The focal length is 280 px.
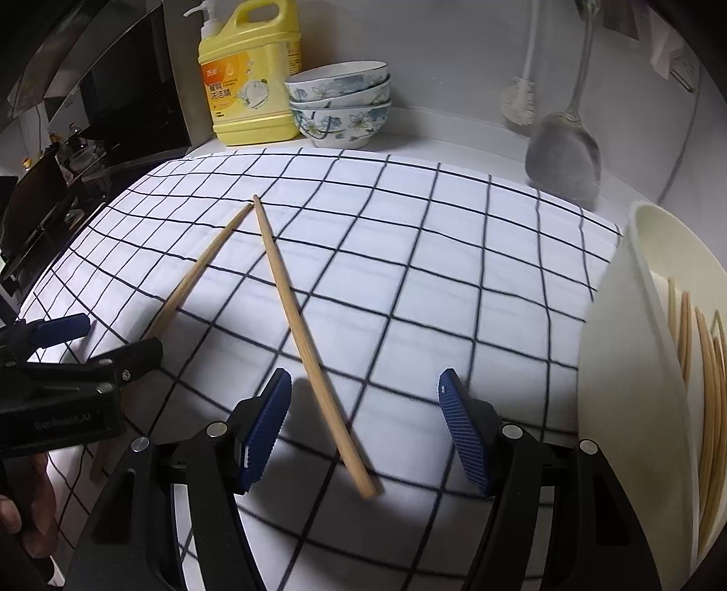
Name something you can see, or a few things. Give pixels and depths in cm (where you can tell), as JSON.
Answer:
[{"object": "metal ladle", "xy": [564, 159], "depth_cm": 20.2}, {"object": "cream bin", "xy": [636, 363]}, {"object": "brush", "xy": [522, 105], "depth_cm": 22.4}]

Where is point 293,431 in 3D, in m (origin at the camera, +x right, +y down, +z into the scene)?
(-0.031, 0.053, 0.112)

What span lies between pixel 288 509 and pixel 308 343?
0.265 feet

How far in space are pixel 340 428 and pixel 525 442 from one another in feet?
0.25

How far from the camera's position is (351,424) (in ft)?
0.38

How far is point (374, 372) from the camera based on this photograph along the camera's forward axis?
129mm

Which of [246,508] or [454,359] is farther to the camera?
[454,359]

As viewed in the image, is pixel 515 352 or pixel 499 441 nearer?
pixel 499 441

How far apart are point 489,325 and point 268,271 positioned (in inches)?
5.34

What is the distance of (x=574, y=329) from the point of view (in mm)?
140

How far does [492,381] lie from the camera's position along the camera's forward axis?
4.91 inches

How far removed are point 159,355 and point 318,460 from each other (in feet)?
0.34

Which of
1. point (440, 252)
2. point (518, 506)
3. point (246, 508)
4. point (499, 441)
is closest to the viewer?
point (518, 506)

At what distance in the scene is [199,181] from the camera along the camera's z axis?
24.7 cm

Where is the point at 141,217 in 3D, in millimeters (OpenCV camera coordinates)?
(-246, -101, 222)

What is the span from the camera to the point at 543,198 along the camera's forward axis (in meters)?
0.20

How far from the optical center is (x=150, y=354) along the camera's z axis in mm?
116

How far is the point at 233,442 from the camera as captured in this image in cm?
7.0
